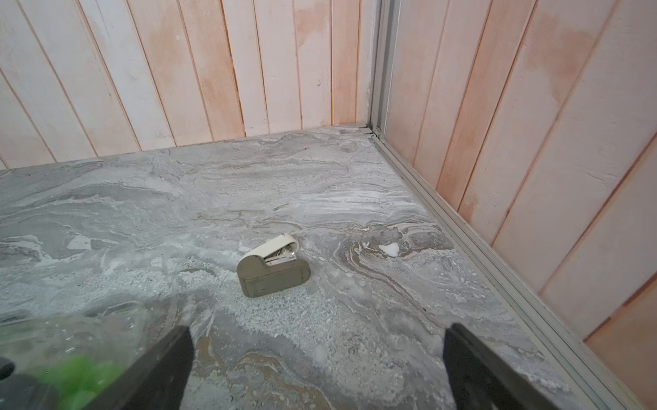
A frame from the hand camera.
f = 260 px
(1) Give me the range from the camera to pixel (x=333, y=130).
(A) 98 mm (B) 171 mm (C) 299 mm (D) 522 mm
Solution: D
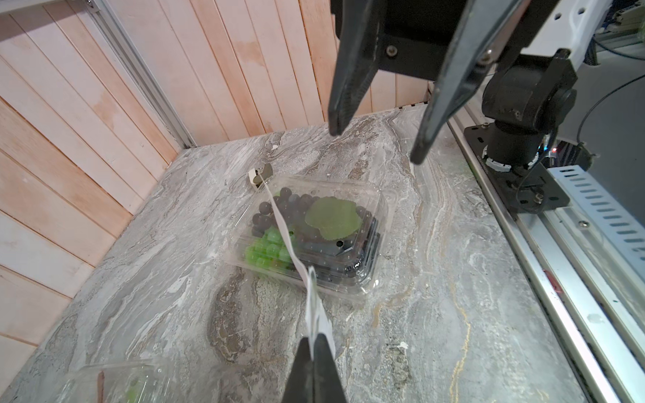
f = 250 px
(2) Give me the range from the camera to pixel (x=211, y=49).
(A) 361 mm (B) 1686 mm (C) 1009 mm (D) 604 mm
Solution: D
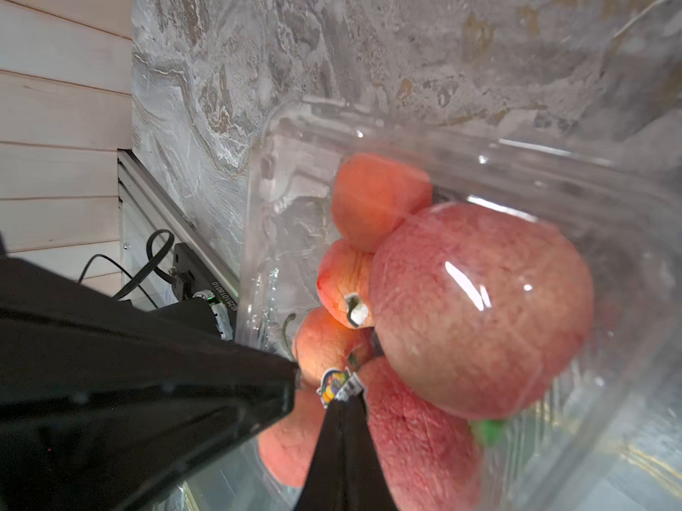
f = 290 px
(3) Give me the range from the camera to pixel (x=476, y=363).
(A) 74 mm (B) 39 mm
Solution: A
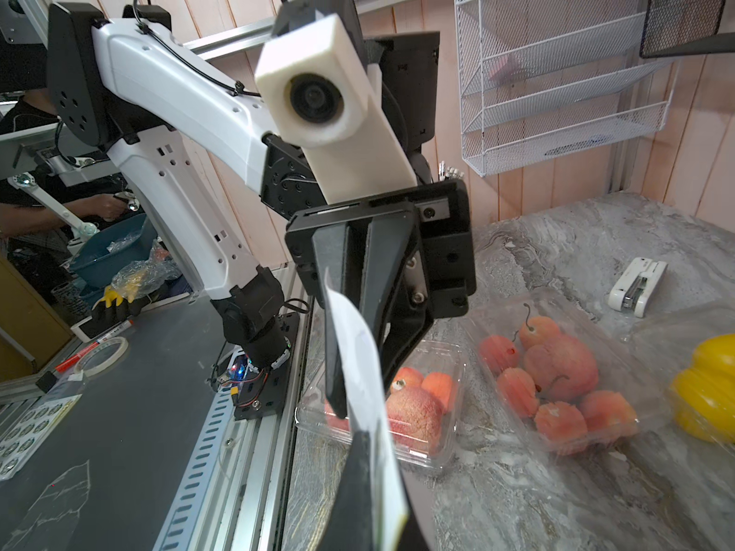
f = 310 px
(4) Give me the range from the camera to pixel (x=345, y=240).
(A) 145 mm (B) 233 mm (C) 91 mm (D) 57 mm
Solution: A
